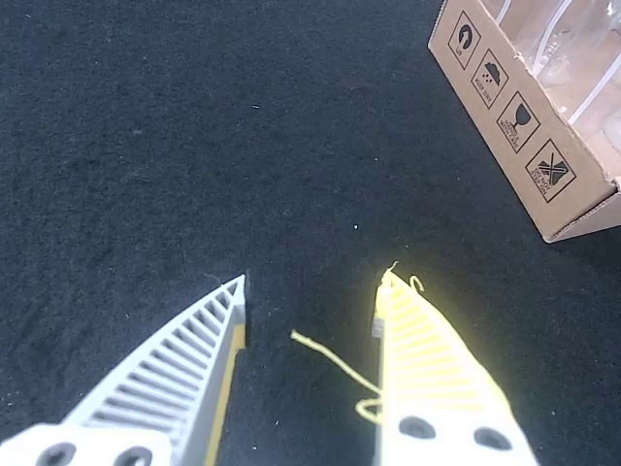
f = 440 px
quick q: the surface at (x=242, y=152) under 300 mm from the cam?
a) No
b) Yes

b)

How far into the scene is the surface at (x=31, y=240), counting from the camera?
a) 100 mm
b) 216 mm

b)

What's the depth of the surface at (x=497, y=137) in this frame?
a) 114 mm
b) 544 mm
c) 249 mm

c)

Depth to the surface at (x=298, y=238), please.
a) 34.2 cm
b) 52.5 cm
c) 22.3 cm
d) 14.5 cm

c)

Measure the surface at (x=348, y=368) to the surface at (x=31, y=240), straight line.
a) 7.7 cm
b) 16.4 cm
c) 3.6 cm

b)

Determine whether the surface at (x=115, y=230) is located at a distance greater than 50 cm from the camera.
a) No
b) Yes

a)

